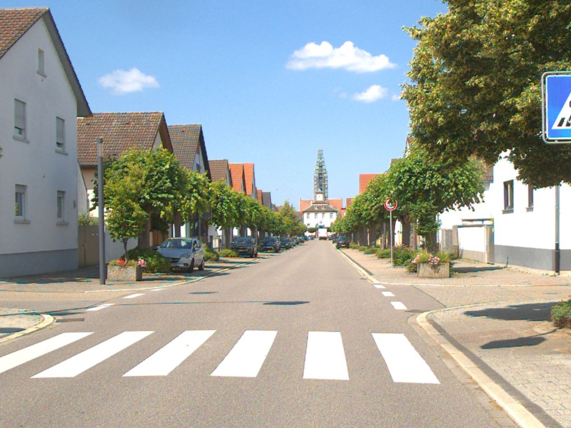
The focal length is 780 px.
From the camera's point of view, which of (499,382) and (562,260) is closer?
(499,382)

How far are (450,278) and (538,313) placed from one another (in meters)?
13.8

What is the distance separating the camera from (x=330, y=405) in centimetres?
716

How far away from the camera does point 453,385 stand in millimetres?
8173

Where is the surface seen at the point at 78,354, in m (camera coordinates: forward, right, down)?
(10.77, -2.80, 1.82)

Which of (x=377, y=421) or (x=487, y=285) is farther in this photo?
(x=487, y=285)

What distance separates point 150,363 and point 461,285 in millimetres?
15607

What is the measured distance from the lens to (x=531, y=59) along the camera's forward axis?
10767mm

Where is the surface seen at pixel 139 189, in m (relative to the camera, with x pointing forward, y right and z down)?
(28.38, -5.21, -0.84)

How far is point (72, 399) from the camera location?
7681 millimetres

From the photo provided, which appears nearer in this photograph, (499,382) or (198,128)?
(499,382)

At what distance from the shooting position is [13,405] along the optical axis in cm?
751

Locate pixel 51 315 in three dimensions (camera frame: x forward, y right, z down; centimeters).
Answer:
(1590, -467, 194)

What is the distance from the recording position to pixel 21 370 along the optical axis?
9.49 metres

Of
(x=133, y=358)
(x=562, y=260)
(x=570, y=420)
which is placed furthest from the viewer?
(x=562, y=260)

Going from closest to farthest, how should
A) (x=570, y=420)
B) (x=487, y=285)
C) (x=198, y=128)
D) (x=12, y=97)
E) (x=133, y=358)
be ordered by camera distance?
(x=570, y=420)
(x=133, y=358)
(x=487, y=285)
(x=12, y=97)
(x=198, y=128)

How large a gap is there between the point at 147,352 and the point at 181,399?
3339 millimetres

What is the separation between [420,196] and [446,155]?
16303 millimetres

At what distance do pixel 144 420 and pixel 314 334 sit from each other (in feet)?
18.9

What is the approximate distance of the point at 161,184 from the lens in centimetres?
3077

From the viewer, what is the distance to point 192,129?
65896 millimetres

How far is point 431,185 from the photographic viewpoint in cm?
2813

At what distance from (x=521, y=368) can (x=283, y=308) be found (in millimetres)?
8115
